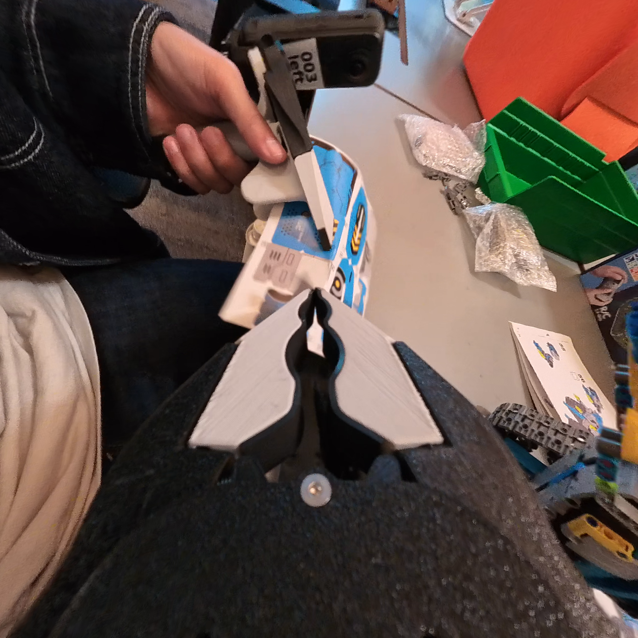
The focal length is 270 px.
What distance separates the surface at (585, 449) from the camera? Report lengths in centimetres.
19.0 centimetres.
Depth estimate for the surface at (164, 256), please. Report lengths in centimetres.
39.8 centimetres.
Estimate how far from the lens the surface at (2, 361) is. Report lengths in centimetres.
18.8 centimetres.
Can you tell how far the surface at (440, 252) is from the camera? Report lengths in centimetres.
38.7 centimetres.
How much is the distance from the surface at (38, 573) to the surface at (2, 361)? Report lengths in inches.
5.4 inches.
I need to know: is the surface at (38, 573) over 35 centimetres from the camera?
No.
